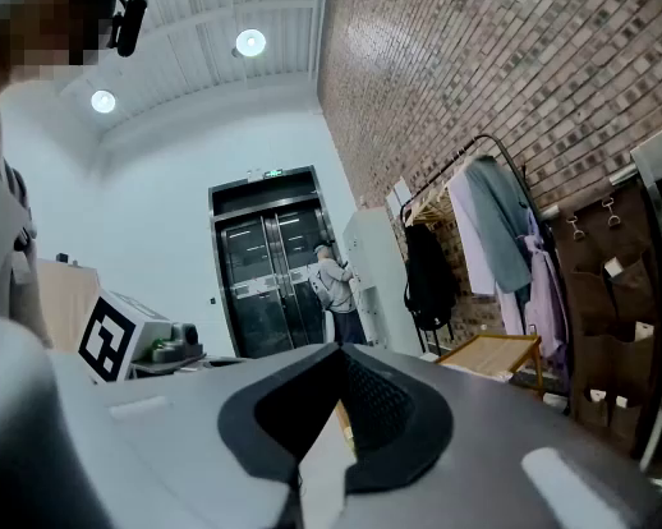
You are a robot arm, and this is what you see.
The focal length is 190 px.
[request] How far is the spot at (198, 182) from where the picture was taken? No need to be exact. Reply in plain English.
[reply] The spot at (198, 182) has a depth from the camera of 3.2 m.
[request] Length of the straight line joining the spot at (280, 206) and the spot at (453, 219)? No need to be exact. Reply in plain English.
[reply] The straight-line distance between the spot at (280, 206) and the spot at (453, 219) is 2.8 m.
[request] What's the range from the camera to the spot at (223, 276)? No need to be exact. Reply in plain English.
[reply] The range from the camera to the spot at (223, 276) is 3.0 m.
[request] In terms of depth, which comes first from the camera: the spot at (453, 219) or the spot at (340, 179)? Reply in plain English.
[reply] Of the spot at (340, 179) and the spot at (453, 219), the one nearer the lens is the spot at (453, 219).
